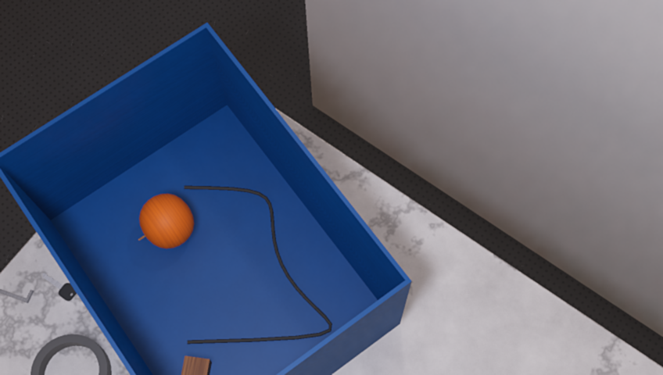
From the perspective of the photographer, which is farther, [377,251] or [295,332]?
[295,332]

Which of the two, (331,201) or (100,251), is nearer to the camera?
(331,201)

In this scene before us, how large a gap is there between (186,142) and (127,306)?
24.3 centimetres

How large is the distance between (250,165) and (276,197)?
6.0 centimetres

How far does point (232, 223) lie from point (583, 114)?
1.766 ft

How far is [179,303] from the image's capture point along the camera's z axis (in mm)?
1232

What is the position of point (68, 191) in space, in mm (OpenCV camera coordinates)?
(-349, 6, 1241)

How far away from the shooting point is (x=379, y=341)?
121.4cm

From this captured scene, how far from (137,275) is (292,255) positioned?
207 mm

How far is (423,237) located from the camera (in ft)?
4.141

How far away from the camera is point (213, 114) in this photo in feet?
4.352

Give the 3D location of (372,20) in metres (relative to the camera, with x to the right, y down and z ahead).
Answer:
(0.068, -0.277, 1.555)

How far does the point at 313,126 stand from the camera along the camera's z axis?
2.039m

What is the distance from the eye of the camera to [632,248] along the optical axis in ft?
5.358

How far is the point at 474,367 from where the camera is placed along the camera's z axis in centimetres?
120.1

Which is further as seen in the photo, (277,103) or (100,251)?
(277,103)

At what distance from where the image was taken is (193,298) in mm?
1234

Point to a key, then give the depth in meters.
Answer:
(63, 288), 1.240 meters
